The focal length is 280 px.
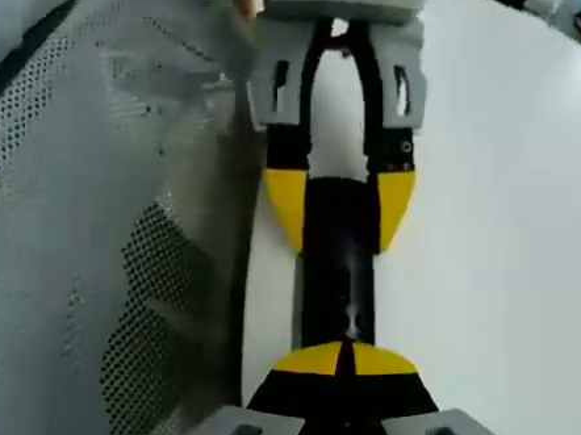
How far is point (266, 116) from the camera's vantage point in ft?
0.426

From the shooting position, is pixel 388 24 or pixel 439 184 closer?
pixel 388 24

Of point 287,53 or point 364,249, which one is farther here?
point 364,249

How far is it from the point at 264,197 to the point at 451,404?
0.565 ft

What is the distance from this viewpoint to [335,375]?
0.270 feet

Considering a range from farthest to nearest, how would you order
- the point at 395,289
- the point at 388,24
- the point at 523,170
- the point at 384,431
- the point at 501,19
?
1. the point at 501,19
2. the point at 523,170
3. the point at 395,289
4. the point at 388,24
5. the point at 384,431

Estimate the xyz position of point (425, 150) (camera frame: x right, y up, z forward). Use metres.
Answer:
(0.102, 0.052, 0.192)

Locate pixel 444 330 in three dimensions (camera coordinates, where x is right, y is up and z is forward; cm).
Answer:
(8.6, -6.7, 13.4)

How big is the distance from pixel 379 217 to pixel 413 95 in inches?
2.75

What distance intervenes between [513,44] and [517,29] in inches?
5.26

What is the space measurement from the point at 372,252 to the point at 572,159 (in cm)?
26.5

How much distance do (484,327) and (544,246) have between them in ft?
0.295

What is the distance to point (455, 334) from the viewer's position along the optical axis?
131 millimetres

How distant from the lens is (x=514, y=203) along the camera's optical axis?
0.540 ft

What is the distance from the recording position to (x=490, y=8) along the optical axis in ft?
1.270

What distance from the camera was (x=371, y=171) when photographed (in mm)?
147

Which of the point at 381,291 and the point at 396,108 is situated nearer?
the point at 396,108

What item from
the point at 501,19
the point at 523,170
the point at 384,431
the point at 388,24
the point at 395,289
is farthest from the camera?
the point at 501,19

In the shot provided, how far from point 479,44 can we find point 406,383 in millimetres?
445

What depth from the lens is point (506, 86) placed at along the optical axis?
0.765 feet

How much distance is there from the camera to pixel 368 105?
138mm

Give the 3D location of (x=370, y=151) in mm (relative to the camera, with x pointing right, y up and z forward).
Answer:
(43, 36, 144)

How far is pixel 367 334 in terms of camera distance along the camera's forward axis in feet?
0.432
